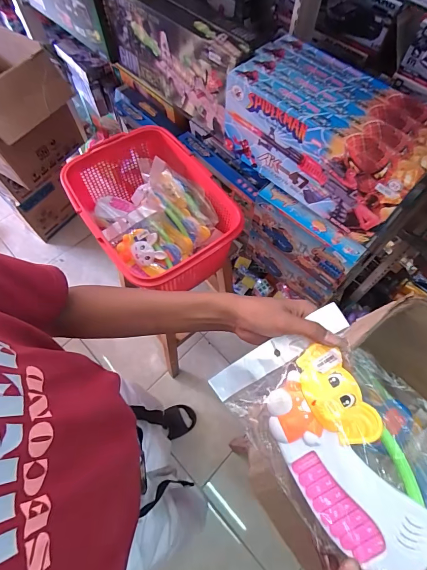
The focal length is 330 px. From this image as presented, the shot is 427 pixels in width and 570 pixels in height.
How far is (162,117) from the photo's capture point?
1.025 m

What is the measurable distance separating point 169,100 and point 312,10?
0.398 m

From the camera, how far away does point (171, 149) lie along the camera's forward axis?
31.46 inches

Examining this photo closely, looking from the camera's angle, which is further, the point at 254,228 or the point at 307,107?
the point at 254,228

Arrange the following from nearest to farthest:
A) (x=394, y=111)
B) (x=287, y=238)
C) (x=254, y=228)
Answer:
(x=394, y=111) < (x=287, y=238) < (x=254, y=228)

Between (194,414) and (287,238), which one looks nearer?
(287,238)

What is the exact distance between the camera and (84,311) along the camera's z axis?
41.6 centimetres

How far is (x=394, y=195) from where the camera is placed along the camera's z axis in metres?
0.537

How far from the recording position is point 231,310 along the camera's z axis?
1.265 ft

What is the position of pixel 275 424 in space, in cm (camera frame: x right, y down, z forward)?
(6.5, 14.2, 35.4)

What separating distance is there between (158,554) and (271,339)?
1.399ft

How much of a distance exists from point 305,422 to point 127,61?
3.213 feet

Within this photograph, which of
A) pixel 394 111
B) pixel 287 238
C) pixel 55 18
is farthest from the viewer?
pixel 55 18

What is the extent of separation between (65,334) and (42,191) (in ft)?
3.965

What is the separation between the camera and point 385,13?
66.0 cm

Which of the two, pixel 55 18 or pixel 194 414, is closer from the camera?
pixel 55 18

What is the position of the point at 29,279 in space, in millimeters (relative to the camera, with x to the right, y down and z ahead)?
(-193, -8, 349)

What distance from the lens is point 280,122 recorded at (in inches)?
23.62

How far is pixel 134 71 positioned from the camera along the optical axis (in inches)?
34.24

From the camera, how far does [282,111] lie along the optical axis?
0.580 m

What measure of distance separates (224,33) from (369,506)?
798 mm

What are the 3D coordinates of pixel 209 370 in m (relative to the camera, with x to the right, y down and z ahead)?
(-0.015, 0.346, 1.410)

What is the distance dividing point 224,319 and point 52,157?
3.238 feet
